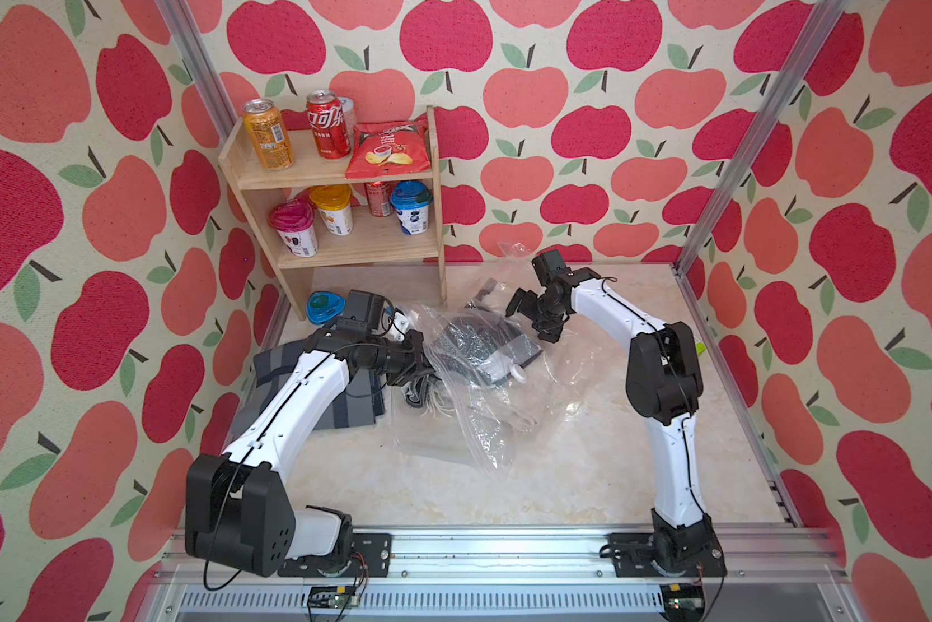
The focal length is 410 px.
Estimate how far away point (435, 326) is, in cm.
83.1
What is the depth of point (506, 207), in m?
1.119
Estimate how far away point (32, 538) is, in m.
0.525
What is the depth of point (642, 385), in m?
0.593
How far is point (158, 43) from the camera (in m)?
0.735
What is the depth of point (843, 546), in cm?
74.1
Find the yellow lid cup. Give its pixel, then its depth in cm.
(332, 202), 92.7 cm
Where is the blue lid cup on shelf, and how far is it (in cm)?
(411, 200), 93.9 cm
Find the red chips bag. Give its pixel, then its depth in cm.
(399, 147), 78.8 cm
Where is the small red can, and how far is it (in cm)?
(378, 193), 98.1 cm
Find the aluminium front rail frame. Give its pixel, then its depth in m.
(809, 584), 0.739 m
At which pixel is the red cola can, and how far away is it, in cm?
(326, 110), 74.9 cm
